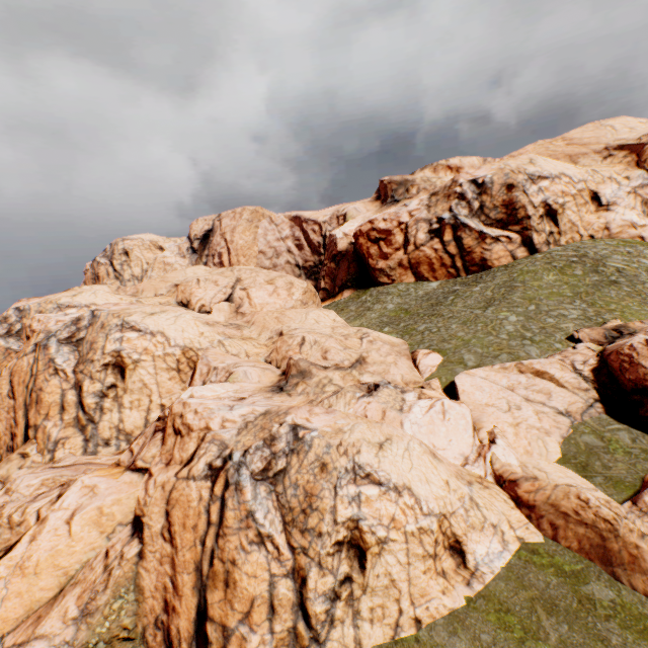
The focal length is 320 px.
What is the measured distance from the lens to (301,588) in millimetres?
11734

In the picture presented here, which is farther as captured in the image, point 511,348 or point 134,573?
point 511,348

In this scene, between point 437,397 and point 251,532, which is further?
point 437,397

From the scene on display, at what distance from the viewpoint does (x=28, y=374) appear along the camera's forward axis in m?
30.9

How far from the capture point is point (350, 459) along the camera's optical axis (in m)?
13.5

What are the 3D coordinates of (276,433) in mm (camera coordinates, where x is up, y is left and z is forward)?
(-5075, 2175, 14969)

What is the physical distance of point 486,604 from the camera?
12086 mm

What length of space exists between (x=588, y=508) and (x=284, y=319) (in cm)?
3201

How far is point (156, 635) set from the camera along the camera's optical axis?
13828 millimetres

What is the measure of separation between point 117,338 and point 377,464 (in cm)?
2676

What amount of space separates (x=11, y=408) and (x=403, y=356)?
38.3m

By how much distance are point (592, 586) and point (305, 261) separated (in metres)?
72.1

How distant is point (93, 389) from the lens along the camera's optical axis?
28.0 m

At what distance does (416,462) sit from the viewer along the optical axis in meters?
14.7

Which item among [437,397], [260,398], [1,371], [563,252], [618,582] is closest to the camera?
[618,582]

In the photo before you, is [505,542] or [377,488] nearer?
[377,488]

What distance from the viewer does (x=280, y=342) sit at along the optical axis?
31062 millimetres

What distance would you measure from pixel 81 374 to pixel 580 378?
38.9 m

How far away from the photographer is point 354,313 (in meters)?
47.3

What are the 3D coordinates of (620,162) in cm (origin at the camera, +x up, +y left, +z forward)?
(2481, -4550, 4978)

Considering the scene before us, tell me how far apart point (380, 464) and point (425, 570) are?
4147 millimetres

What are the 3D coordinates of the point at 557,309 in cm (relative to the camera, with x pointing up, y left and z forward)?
(140, -2233, 3100)

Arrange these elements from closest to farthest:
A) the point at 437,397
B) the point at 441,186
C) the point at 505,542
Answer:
1. the point at 505,542
2. the point at 437,397
3. the point at 441,186
